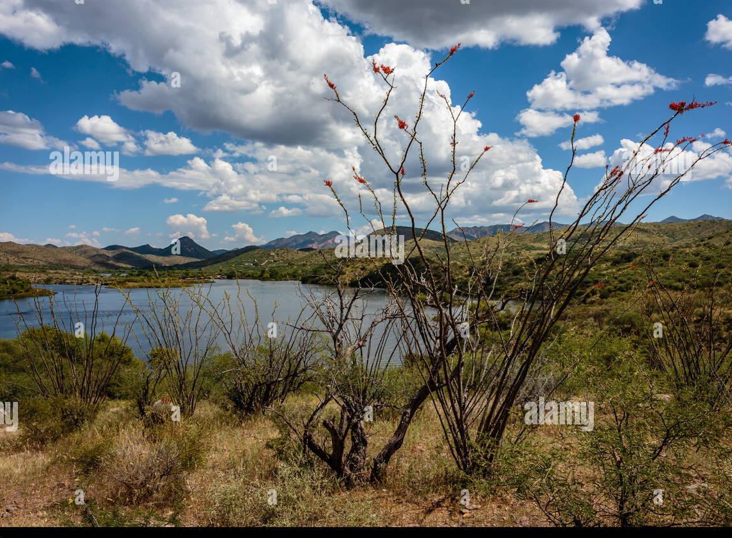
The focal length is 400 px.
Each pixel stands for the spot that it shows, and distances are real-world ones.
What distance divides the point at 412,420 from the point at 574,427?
387cm

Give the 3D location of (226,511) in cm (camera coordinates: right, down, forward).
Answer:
(-129, 226, 370)

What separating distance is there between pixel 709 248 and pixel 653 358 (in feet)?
6.36

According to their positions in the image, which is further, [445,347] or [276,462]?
[276,462]

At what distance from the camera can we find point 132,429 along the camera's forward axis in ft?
18.9

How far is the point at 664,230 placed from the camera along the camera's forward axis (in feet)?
161

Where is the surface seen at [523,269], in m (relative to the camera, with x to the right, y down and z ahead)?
(1.81, 0.01, 4.60)

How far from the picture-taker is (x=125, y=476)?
436cm

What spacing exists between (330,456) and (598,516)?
8.26ft

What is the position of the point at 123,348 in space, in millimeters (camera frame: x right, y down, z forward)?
(-5480, 1805, 9124)

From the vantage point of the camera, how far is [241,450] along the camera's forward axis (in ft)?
18.1

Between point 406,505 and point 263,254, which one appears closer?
point 406,505

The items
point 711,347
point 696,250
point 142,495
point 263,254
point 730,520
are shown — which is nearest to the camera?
point 730,520

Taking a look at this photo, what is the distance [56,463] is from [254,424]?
2.76 m

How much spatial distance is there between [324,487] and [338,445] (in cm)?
43

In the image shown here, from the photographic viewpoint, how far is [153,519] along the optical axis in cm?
373

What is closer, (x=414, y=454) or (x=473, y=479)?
(x=473, y=479)

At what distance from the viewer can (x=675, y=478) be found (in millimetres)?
4031

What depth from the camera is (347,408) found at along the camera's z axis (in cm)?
439

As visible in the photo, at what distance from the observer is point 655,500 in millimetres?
2865

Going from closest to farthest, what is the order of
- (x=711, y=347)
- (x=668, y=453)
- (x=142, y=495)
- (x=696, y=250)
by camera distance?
(x=668, y=453), (x=142, y=495), (x=711, y=347), (x=696, y=250)

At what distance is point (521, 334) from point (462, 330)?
53 cm

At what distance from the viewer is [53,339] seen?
9.92 meters
